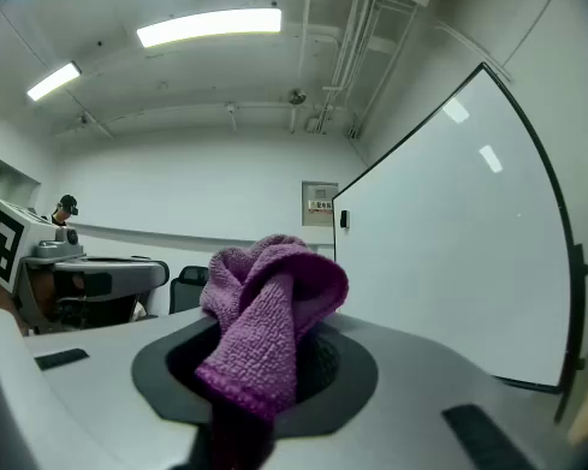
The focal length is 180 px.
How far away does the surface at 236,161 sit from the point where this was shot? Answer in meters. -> approx. 2.13 m
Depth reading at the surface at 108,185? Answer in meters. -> approx. 1.80 m
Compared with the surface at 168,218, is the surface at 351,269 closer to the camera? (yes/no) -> yes
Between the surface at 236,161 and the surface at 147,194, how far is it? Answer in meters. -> approx. 1.30 m
